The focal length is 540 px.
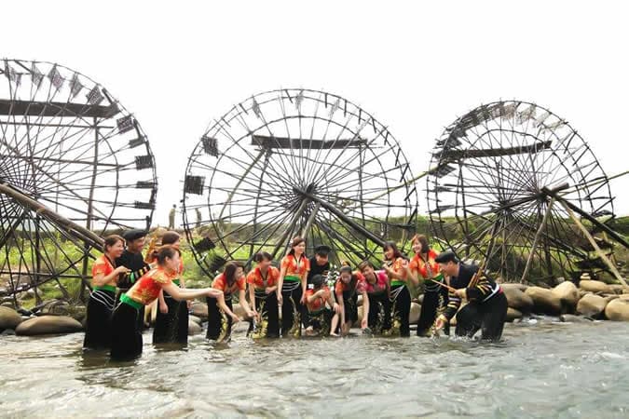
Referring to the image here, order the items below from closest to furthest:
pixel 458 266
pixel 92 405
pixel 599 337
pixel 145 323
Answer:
pixel 92 405 → pixel 458 266 → pixel 599 337 → pixel 145 323

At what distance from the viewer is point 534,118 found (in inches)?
739

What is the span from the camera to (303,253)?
9.30 metres

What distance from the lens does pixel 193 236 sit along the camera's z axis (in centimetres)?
2516

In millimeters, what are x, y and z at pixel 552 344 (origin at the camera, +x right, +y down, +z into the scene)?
(3501, 1998, 7980)

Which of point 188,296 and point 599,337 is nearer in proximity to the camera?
point 188,296

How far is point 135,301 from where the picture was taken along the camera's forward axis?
230 inches

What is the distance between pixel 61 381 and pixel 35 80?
11082 millimetres

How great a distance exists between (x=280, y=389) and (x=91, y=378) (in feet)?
6.06

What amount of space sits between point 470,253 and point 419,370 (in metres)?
15.0

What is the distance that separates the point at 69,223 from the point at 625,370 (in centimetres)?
1069

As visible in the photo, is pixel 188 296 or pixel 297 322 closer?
pixel 188 296

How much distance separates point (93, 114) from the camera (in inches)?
585

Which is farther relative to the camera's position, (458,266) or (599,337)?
(599,337)

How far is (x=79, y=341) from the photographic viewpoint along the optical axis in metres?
9.30

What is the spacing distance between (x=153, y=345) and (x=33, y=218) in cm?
717

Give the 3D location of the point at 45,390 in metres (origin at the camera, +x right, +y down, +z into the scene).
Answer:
(-2.27, 1.53, 4.56)

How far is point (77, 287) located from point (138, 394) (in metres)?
12.9

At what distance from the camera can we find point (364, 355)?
6785 millimetres

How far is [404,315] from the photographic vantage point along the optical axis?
30.3 ft

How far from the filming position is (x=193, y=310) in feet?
44.5

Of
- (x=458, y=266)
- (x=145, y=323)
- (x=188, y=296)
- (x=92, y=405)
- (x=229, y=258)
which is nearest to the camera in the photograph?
(x=92, y=405)

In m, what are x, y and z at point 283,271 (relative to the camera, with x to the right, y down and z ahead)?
(-0.52, 1.05, 9.18)
